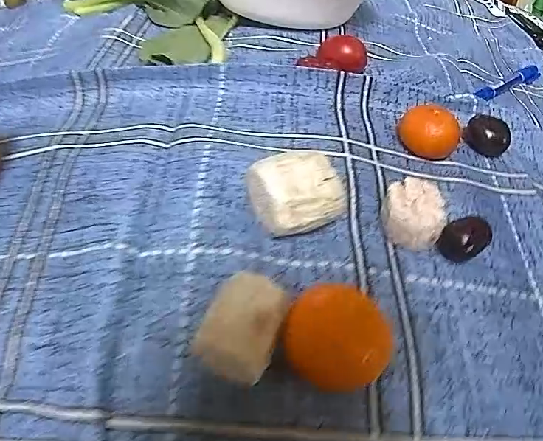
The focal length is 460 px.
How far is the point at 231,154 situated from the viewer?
0.737ft

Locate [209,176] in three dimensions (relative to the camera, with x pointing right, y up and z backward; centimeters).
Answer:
(-2.9, 2.1, -21.3)

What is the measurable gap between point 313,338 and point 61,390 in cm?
8.9

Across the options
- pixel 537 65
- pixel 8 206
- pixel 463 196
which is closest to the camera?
pixel 8 206

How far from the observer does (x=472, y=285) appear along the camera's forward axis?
18.3 cm

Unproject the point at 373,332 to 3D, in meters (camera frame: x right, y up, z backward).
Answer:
(0.032, -0.034, -0.135)

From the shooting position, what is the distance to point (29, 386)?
13.8 centimetres

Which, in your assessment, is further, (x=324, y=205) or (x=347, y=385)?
(x=324, y=205)

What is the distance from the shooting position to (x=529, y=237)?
0.680 ft

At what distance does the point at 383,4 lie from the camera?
0.405 meters

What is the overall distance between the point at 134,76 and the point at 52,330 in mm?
164

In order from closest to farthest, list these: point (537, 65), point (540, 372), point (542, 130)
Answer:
point (540, 372), point (542, 130), point (537, 65)

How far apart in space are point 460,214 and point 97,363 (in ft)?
0.582

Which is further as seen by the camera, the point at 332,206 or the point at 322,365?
the point at 332,206

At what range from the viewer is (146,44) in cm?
30.9

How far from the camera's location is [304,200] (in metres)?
0.174

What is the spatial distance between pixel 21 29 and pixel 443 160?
383 millimetres

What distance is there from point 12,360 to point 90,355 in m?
0.033

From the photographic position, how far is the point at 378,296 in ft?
0.571

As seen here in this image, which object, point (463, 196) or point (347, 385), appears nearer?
point (347, 385)

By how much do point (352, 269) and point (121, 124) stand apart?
0.151 meters

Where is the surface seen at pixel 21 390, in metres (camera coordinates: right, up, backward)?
(-0.091, -0.056, -0.136)

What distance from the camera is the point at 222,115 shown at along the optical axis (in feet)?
0.819
